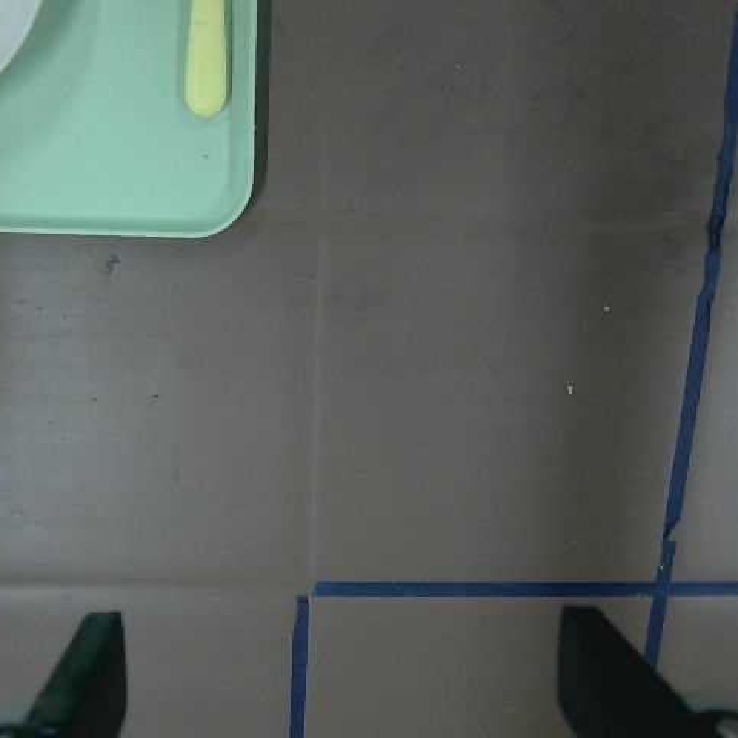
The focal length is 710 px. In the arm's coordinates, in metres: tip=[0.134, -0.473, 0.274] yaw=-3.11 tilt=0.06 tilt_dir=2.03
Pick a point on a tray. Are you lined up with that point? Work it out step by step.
Tray: at (85, 142)
Spot straight below the gripper: (296, 394)
Error right in the picture ≈ -0.114 m
Error up in the picture ≈ 0.148 m
Picture right, in the arm's axes = (cos(yaw), sin(yaw)) = (cos(-3.11), sin(-3.11)) = (-1.000, -0.032)
Picture up, in the arm's axes = (-sin(yaw), cos(yaw)) = (0.032, -1.000)
Move = error right × picture right + error up × picture up = -0.114 × (-1.000, -0.032) + 0.148 × (0.032, -1.000) = (0.119, -0.144) m
Goal = tip + move = (0.134, -0.473) + (0.119, -0.144) = (0.253, -0.617) m
Length of the move = √(0.119² + (-0.144)²) = 0.187 m
Lined up (within 0.02 m)? 0.187 ≥ 0.02, so no
